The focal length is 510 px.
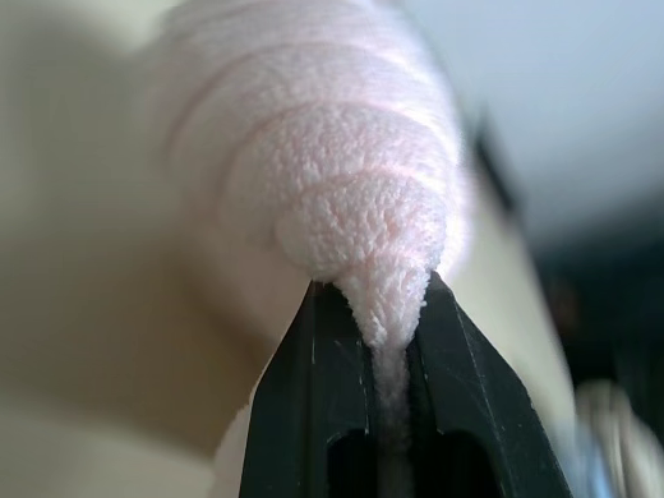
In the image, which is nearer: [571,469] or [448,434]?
[448,434]

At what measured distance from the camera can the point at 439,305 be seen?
0.070m

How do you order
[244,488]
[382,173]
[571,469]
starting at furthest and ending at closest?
[571,469], [382,173], [244,488]

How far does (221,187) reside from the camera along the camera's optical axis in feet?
0.301

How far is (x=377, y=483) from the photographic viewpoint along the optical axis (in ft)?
0.211

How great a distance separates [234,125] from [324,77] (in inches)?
0.73

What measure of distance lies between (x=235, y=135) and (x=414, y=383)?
5.2cm

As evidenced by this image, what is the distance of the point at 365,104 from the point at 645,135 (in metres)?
0.948

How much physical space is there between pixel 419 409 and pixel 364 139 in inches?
1.56

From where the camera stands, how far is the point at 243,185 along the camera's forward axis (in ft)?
0.269

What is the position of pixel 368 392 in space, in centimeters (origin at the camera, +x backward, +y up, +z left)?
(-6.2, -1.8, -0.4)

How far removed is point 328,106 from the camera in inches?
3.36

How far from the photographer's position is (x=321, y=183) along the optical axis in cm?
7.5

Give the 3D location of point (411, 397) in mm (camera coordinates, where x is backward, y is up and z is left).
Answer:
(-65, -19, -10)

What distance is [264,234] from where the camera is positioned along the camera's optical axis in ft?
0.265

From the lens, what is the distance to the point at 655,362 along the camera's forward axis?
0.847 meters

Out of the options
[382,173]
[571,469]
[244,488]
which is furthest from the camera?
[571,469]

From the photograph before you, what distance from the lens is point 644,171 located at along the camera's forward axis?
910 mm

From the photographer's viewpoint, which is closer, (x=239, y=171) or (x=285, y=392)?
(x=285, y=392)

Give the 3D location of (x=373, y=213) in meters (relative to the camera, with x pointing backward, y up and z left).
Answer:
(-0.071, 0.005, -0.006)

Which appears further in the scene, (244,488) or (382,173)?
(382,173)
